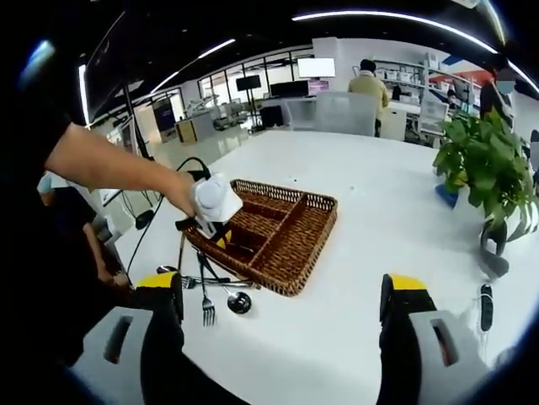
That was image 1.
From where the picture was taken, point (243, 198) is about 56.5 cm away.
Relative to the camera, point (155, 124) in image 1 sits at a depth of 514.2 cm.
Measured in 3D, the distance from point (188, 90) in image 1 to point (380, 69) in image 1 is 684.8 cm.
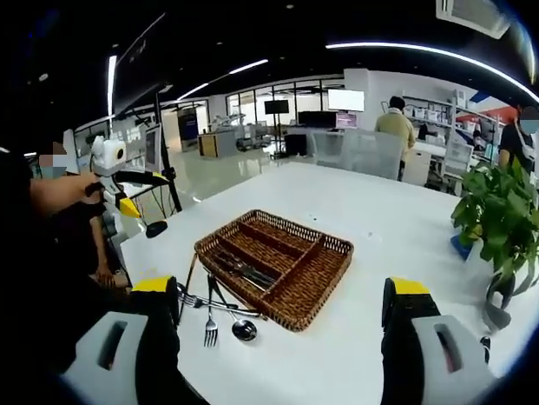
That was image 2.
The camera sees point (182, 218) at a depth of 71.8 cm.
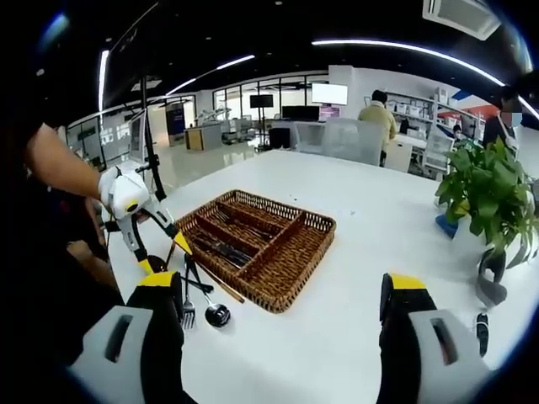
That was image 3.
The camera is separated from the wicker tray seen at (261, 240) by 42.3 cm.
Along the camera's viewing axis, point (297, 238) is 42.7 cm out.
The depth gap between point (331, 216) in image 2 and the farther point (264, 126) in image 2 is 506.6 cm.
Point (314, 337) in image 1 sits 21.8 cm from the camera.
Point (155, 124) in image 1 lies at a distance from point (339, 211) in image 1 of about 730.0 cm.
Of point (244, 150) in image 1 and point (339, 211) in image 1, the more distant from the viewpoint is point (244, 150) in image 1.
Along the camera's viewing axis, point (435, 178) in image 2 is 211.4 cm out.
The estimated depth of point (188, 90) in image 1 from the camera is 559.4 cm.
